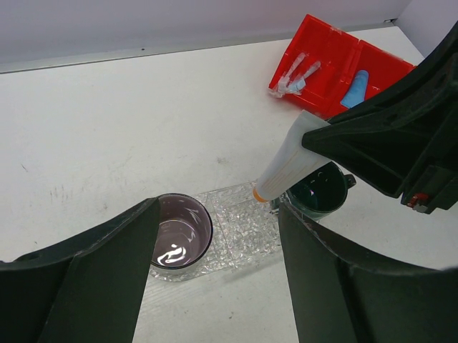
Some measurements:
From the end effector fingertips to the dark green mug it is 333 mm.
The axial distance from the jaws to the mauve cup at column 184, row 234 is 104 mm.
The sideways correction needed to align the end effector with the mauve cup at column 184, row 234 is 57 mm to the left.
